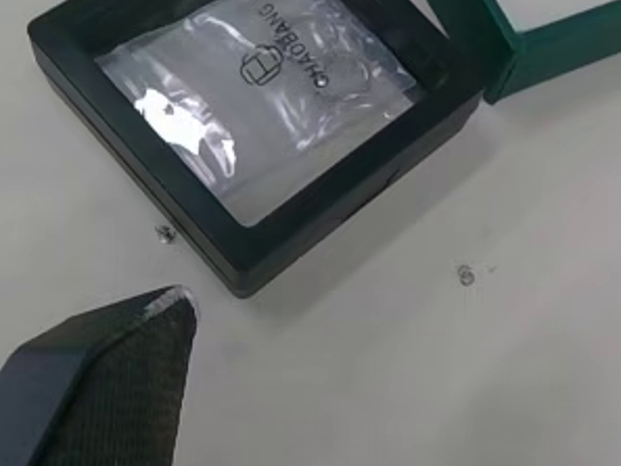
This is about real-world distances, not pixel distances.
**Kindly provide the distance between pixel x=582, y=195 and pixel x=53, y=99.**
Around 12.2 centimeters

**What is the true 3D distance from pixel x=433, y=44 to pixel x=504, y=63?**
Around 1.7 centimeters

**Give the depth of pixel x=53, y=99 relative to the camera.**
Around 18.9 centimeters

